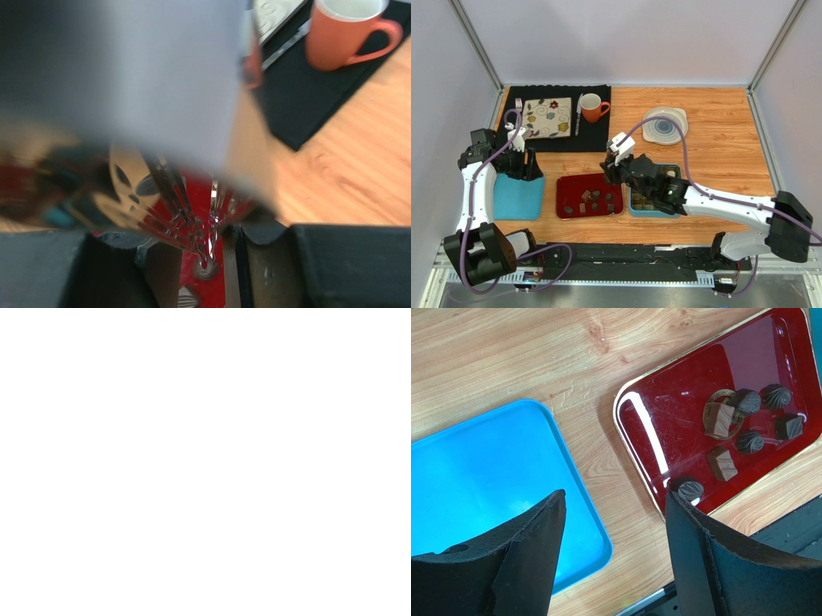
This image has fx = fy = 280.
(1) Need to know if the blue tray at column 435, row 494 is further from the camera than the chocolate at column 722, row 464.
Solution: no
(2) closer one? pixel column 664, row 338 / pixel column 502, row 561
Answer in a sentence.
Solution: Pixel column 502, row 561 is the nearer one.
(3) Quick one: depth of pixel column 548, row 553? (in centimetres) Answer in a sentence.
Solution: It's about 11 cm away.
